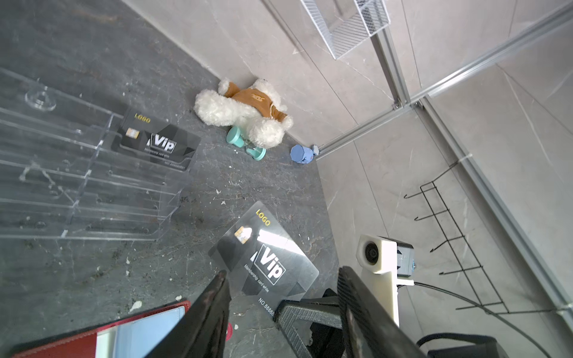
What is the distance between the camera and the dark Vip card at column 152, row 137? Roughly 24.9 cm.
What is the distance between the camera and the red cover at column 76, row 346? Roughly 19.8 cm.
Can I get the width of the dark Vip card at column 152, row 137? 5.2 cm, roughly.
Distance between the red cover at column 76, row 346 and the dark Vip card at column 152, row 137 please About 21.1 cm.
